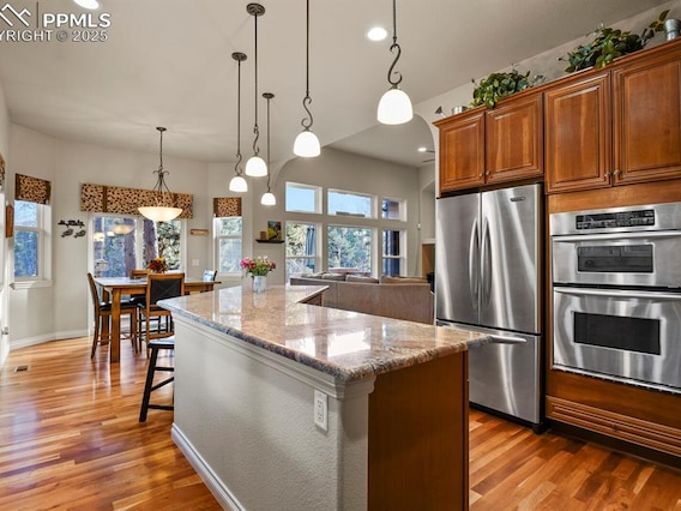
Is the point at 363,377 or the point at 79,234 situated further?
the point at 79,234

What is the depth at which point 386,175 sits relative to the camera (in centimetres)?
882

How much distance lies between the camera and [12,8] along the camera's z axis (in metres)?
2.77

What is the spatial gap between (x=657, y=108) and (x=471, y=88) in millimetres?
1807

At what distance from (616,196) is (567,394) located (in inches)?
52.7

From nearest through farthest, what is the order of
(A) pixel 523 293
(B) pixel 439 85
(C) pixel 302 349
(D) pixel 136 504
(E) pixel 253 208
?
(C) pixel 302 349 → (D) pixel 136 504 → (A) pixel 523 293 → (B) pixel 439 85 → (E) pixel 253 208

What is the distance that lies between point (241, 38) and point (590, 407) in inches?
145

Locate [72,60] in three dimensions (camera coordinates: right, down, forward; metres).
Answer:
(-2.37, -1.72, 3.48)

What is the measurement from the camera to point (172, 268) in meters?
6.99

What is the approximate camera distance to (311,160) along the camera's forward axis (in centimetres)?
763

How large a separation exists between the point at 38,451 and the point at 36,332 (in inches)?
152

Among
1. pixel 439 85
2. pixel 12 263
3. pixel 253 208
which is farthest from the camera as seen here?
pixel 253 208

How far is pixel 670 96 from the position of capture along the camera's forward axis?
2.21m

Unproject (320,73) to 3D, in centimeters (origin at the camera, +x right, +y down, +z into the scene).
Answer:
(-19, -173, 372)

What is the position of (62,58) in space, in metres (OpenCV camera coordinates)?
(-2.42, -1.72, 3.43)

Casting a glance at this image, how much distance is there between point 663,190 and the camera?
2265 mm

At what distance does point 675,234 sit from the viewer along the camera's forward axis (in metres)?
2.19

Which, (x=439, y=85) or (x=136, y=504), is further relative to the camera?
(x=439, y=85)

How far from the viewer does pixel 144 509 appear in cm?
193

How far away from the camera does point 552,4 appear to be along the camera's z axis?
266cm

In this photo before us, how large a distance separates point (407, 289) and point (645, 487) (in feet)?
12.0

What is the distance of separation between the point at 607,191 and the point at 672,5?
1381mm

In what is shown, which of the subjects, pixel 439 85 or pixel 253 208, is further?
pixel 253 208
